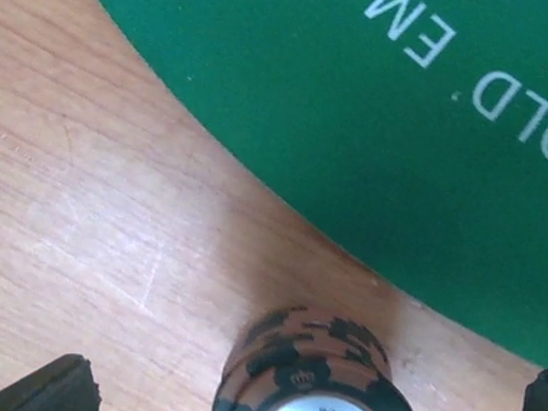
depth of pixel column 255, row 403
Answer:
around 10.8 cm
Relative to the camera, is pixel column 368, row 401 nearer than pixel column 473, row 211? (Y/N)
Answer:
Y
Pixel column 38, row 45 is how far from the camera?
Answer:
around 13.6 cm
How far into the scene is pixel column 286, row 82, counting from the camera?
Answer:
around 12.7 cm
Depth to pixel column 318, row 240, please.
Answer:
around 13.5 cm
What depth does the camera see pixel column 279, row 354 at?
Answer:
around 11.2 cm
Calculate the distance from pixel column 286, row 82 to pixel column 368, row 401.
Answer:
around 7.0 cm
